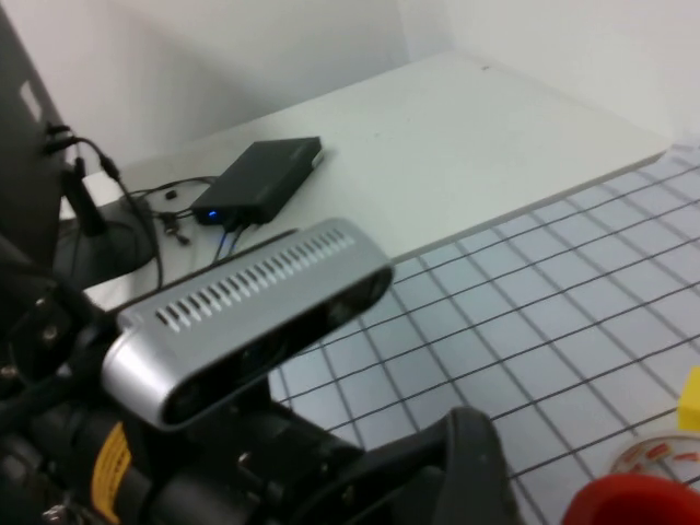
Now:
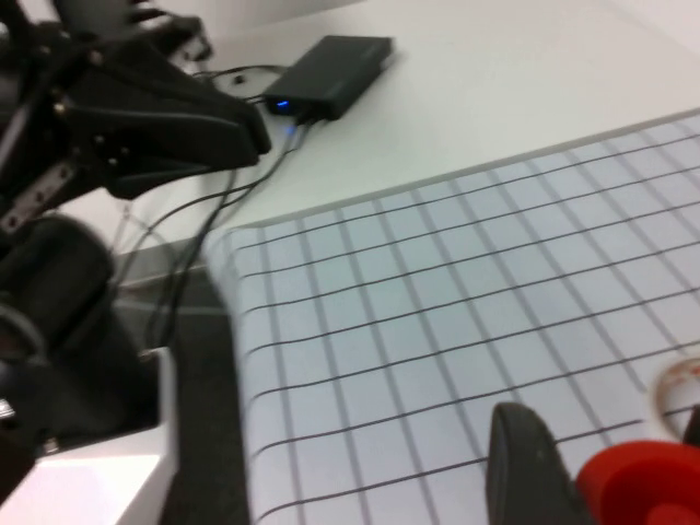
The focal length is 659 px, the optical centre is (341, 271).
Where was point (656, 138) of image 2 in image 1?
[582, 203]
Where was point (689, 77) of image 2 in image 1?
[610, 138]
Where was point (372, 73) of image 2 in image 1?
[304, 172]
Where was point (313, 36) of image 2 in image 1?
[245, 144]
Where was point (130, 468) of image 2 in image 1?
out of view
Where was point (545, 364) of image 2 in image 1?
hidden
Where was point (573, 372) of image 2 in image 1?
[522, 471]
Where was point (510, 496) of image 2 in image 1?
on the gripper
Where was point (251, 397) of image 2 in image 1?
out of view
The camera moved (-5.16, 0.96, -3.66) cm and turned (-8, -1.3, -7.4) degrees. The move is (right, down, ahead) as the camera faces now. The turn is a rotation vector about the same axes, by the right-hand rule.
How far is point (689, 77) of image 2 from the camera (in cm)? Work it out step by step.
In image 1: (610, 138)
Lens distortion: small
Corrected for the turn = (610, 138) rotated by (8, 1.3, 7.4) degrees = (659, 76)
Parallax in x = 659 - 689 = -30 px
Pixels from centre = 659 - 341 = 318 px
Depth = (focal length · move right - pixels from centre · move ahead) / parallax = (659 · (-5.16) - 318 · (-3.66)) / (-30) = (-3400.44 - (-1163.88)) / (-30) = -2236.56 / (-30) = 74.6 cm
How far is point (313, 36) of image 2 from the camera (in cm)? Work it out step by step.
In image 1: (245, 144)
Lens distortion: small
Corrected for the turn = (245, 144) rotated by (8, 1.3, 7.4) degrees = (281, 35)
Parallax in x = 281 - 313 = -32 px
Pixels from centre = 281 - 341 = -60 px
Depth = (focal length · move right - pixels from centre · move ahead) / parallax = (659 · (-5.16) - (-60) · (-3.66)) / (-32) = (-3400.44 - 219.6) / (-32) = -3620.04 / (-32) = 113.1 cm
